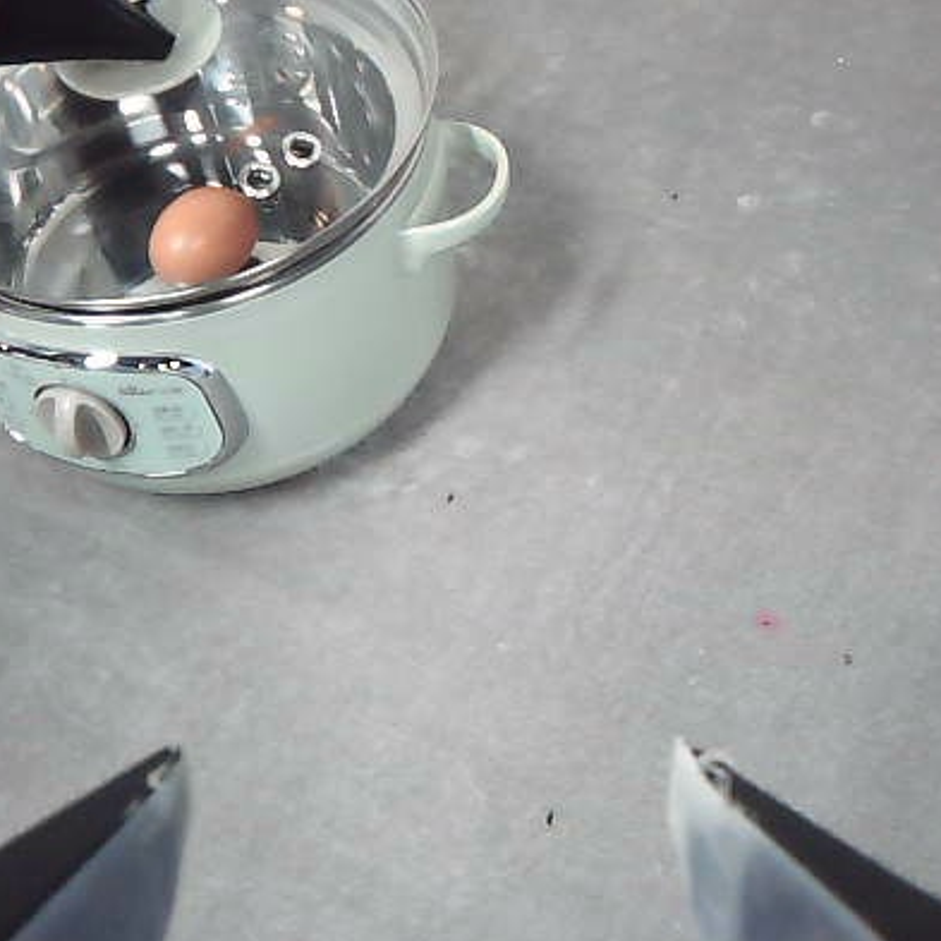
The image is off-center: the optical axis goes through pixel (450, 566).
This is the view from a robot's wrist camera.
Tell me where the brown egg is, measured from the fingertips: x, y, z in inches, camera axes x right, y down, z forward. [-4.4, -7.1, 14.3]
